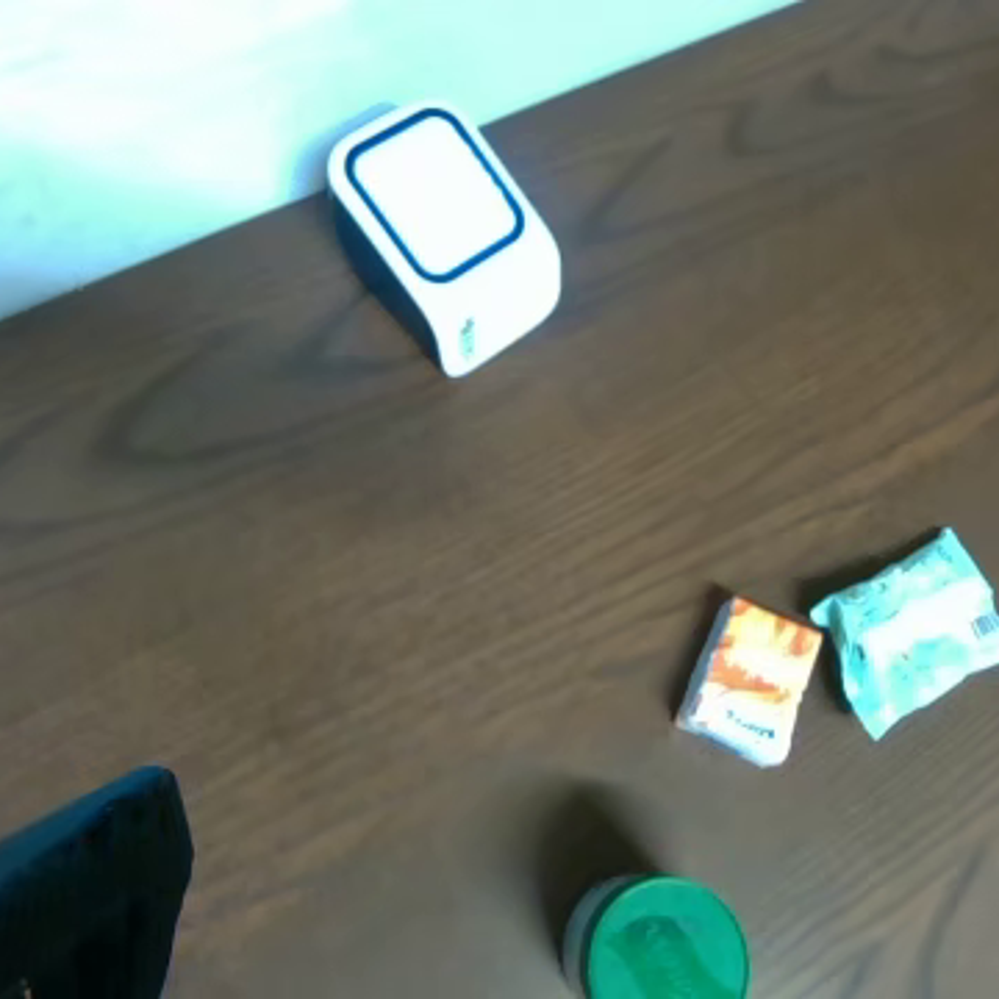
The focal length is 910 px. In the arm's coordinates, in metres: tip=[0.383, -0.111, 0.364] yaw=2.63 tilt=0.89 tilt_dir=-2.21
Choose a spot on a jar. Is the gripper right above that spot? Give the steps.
Jar: at (664, 947)
Going straight down, the gripper lands at: (478, 882)
Gap right in the image ≈ 0.072 m
Gap up in the image ≈ -0.024 m
Image right, in the arm's axes = (cos(yaw), sin(yaw)) = (cos(2.63), sin(2.63)) = (-0.872, 0.490)
Image up, in the arm's axes = (-sin(yaw), cos(yaw)) = (-0.490, -0.872)
Move = gap right × image right + gap up × image up = 0.072 × (-0.872, 0.490) + (-0.024) × (-0.490, -0.872) = (-0.051, 0.056) m
Goal = tip + move = (0.383, -0.111) + (-0.051, 0.056) = (0.332, -0.055) m
Length of the move = √((-0.051)² + 0.056²) = 0.076 m
Lined up (within 0.02 m)? 0.076 ≥ 0.02, so no
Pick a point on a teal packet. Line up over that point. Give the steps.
Teal packet: at (922, 631)
Going straight down, the gripper lands at: (478, 882)
Gap right in the image ≈ 0.230 m
Gap up in the image ≈ 0.129 m
Image right, in the arm's axes = (cos(yaw), sin(yaw)) = (cos(2.63), sin(2.63)) = (-0.872, 0.490)
Image up, in the arm's axes = (-sin(yaw), cos(yaw)) = (-0.490, -0.872)
Move = gap right × image right + gap up × image up = 0.230 × (-0.872, 0.490) + 0.129 × (-0.490, -0.872) = (-0.264, 0.000) m
Goal = tip + move = (0.383, -0.111) + (-0.264, 0.000) = (0.119, -0.111) m
Length of the move = √((-0.264)² + 0.000²) = 0.264 m
Lined up to begin with (within 0.02 m)? 0.264 ≥ 0.02, so no
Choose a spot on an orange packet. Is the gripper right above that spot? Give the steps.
Orange packet: at (756, 681)
Going straight down, the gripper lands at: (478, 882)
Gap right in the image ≈ 0.133 m
Gap up in the image ≈ 0.096 m
Image right, in the arm's axes = (cos(yaw), sin(yaw)) = (cos(2.63), sin(2.63)) = (-0.872, 0.490)
Image up, in the arm's axes = (-sin(yaw), cos(yaw)) = (-0.490, -0.872)
Move = gap right × image right + gap up × image up = 0.133 × (-0.872, 0.490) + 0.096 × (-0.490, -0.872) = (-0.163, -0.019) m
Goal = tip + move = (0.383, -0.111) + (-0.163, -0.019) = (0.220, -0.130) m
Length of the move = √((-0.163)² + (-0.019)²) = 0.164 m
Lined up (within 0.02 m)? 0.164 ≥ 0.02, so no
